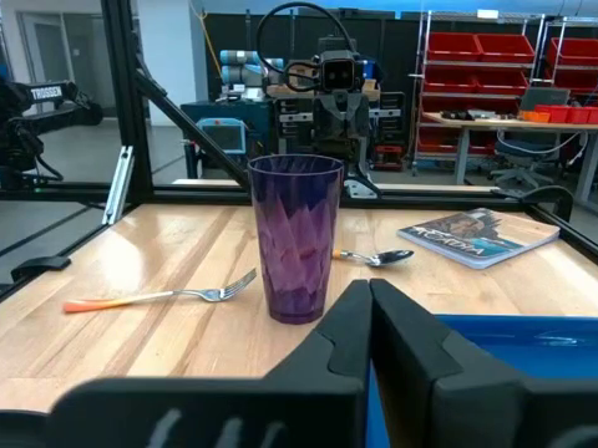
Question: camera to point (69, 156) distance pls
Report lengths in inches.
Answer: 145.3 in

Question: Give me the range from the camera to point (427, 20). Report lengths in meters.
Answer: 3.680 m

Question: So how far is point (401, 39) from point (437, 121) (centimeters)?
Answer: 110.9 cm

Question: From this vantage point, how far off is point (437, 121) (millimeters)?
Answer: 3203 mm

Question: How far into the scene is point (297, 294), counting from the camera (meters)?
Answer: 0.388 m

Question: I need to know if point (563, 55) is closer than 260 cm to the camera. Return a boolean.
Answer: false

